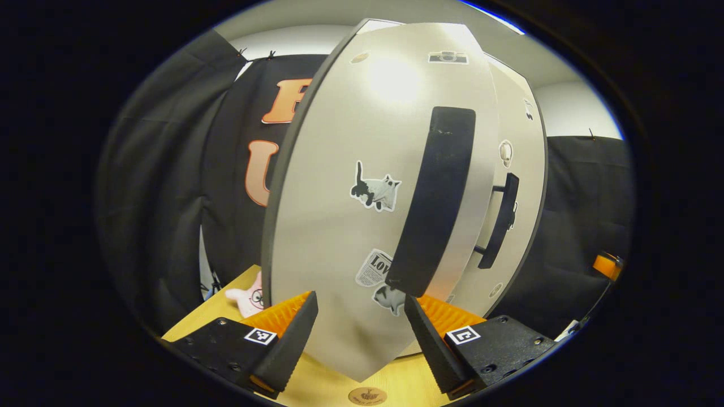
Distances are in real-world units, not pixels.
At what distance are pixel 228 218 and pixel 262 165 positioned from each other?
34.3cm

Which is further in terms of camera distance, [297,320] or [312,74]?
[312,74]

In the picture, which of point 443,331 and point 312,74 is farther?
point 312,74

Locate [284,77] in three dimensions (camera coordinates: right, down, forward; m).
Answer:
(-0.399, -0.767, 0.652)

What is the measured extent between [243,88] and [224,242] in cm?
94.7

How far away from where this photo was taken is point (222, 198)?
679 millimetres

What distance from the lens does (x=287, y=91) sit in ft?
2.152

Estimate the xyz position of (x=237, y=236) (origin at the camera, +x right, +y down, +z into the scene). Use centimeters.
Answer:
(-60.8, 16.6, 73.1)

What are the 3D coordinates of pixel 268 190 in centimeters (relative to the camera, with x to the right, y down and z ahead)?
(-39.9, -7.7, 70.8)

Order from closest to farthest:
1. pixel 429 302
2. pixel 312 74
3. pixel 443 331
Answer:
pixel 443 331 < pixel 429 302 < pixel 312 74

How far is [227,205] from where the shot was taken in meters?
0.699

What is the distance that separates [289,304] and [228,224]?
2.786ft

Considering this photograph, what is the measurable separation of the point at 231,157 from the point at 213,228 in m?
0.404

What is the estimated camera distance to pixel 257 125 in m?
0.662

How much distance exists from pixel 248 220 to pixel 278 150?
38.7cm

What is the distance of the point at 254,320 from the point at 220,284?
1035mm

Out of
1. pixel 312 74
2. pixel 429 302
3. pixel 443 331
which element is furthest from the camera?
pixel 312 74

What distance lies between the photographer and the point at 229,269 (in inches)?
28.62

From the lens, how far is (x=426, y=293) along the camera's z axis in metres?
0.116

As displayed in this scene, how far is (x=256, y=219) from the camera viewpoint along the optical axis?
0.733 meters

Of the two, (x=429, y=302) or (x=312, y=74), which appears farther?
(x=312, y=74)

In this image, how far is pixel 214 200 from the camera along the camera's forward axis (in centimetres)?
65.9

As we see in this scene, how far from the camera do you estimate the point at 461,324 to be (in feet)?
0.243
